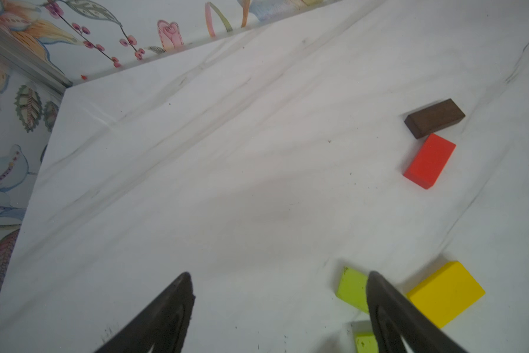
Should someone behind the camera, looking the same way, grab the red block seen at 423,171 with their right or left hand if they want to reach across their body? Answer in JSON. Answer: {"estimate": "left"}
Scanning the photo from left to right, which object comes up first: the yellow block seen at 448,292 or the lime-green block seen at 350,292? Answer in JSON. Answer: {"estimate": "the lime-green block"}
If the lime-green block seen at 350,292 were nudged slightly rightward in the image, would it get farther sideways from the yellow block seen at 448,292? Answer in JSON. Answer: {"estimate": "no"}
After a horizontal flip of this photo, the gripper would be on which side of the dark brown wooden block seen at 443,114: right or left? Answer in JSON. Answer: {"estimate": "right"}
